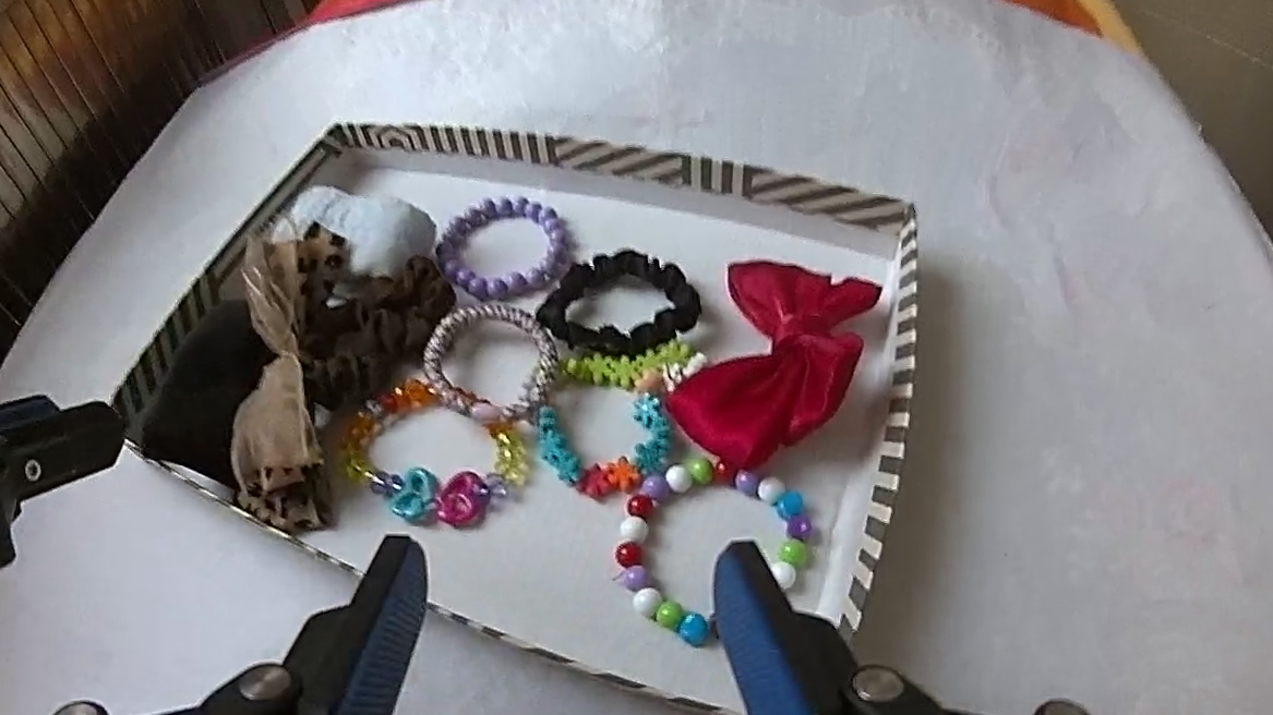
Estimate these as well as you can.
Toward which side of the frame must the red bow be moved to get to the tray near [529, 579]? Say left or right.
left
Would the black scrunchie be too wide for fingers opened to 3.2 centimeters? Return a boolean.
true
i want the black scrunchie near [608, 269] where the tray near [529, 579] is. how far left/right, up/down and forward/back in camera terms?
3.2 centimeters to the left; 12.1 centimeters down; 6.6 centimeters back
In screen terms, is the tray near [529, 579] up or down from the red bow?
down
